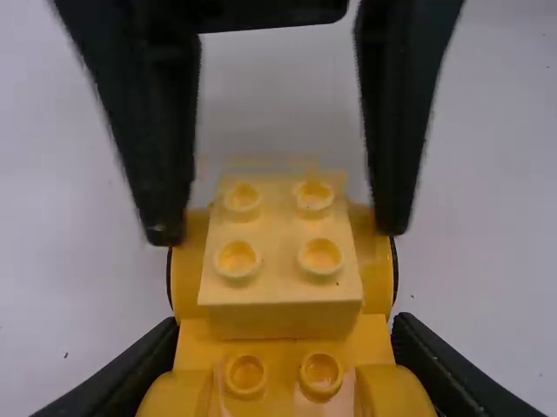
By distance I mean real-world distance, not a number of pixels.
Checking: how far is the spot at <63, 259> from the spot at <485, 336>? 5.7 in
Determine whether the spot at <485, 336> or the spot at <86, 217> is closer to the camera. the spot at <485, 336>
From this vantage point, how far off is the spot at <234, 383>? 2.9 in
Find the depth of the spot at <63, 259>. 4.9 in
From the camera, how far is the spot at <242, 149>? 6.3 in
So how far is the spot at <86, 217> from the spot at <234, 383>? 3.9 in
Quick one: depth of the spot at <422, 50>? 2.5 in
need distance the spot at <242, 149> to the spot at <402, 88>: 4.1 in
